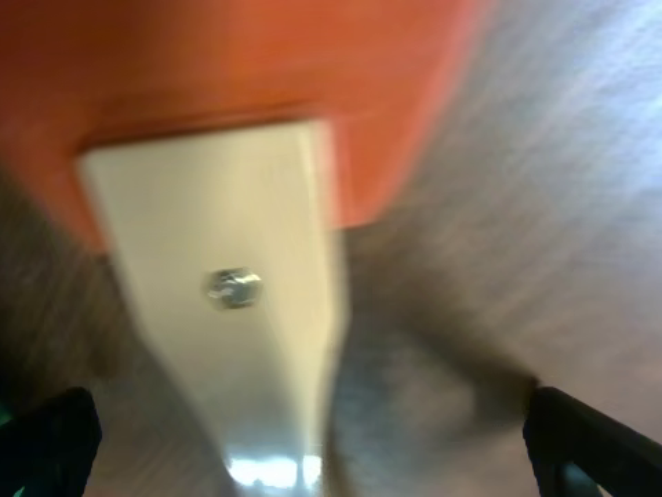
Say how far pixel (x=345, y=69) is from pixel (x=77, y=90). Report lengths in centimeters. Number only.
4

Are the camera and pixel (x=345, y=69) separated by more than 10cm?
no

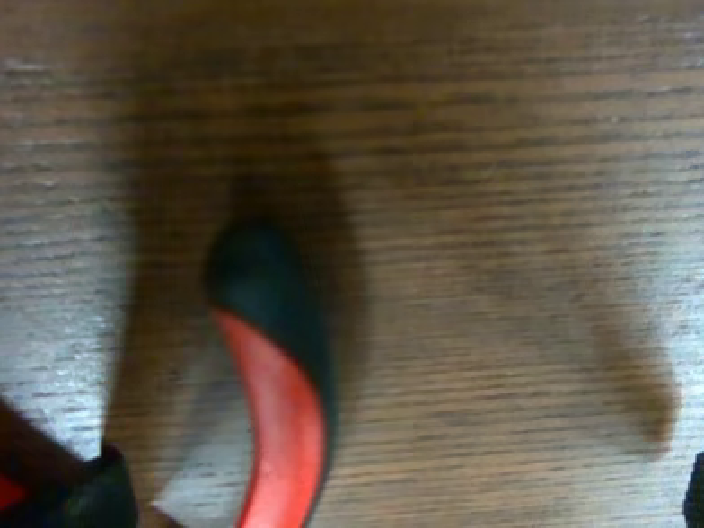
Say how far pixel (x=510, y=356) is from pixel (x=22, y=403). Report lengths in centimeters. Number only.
8

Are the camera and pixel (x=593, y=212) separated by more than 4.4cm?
yes

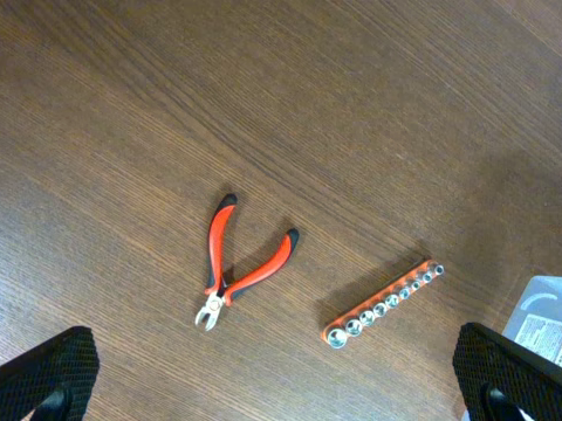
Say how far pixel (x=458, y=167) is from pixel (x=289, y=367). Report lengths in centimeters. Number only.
24

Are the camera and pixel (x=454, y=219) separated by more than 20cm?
yes

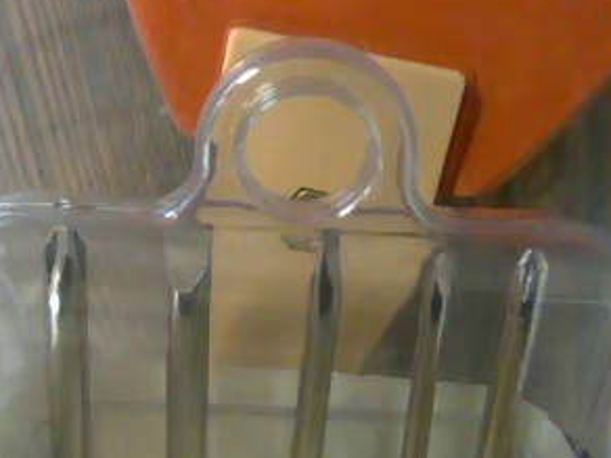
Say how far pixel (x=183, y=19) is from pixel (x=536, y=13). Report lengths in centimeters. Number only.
5

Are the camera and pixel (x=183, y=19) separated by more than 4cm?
yes

